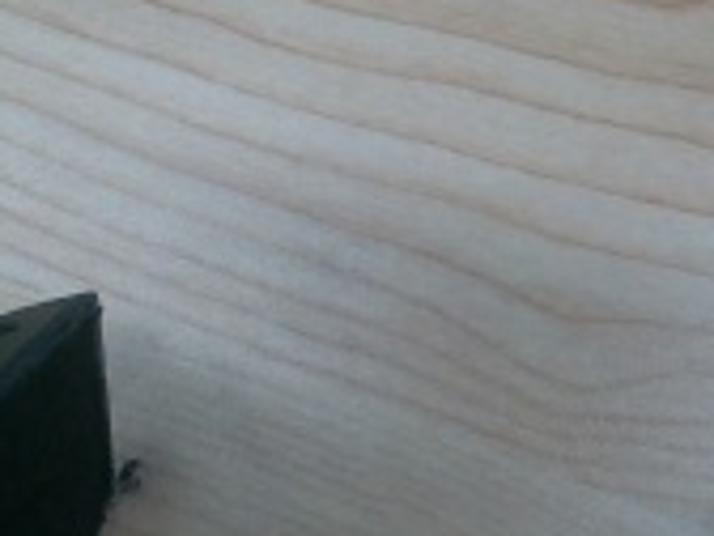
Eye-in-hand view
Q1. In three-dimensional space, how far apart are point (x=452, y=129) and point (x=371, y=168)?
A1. 0.012 m

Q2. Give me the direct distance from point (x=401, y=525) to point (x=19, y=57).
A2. 0.085 m

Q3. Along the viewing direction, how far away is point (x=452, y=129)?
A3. 0.125 m

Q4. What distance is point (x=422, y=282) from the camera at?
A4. 0.113 m

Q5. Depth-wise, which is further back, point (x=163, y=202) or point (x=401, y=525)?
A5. point (x=163, y=202)

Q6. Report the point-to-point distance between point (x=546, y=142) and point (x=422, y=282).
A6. 0.027 m

